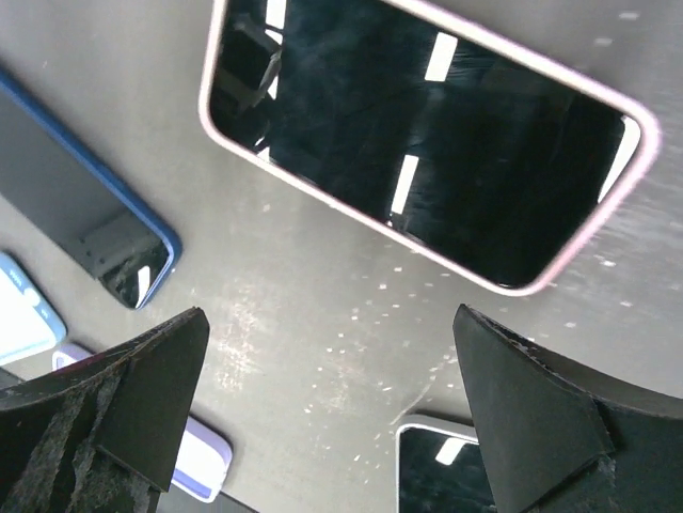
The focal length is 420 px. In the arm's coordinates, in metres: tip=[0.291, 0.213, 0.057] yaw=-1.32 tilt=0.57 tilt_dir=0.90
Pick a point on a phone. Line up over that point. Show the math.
Phone: pixel (461, 143)
Spot straight below the gripper: (368, 266)
Offset right in the image: about 0.036 m
Offset up in the image: about 0.058 m
Image right, in the arm's axes = (cos(yaw), sin(yaw)) = (cos(-1.32), sin(-1.32)) = (0.248, -0.969)
Image up, in the arm's axes = (-sin(yaw), cos(yaw)) = (0.969, 0.248)
Move = offset right * image right + offset up * image up = 0.036 * (0.248, -0.969) + 0.058 * (0.969, 0.248) = (0.065, -0.020) m
Goal = tip + move = (0.291, 0.213) + (0.065, -0.020) = (0.356, 0.193) m
Length of the move = sqrt(0.065^2 + (-0.020)^2) = 0.068 m
Already lined up (within 0.02 m)? 0.068 >= 0.02, so no
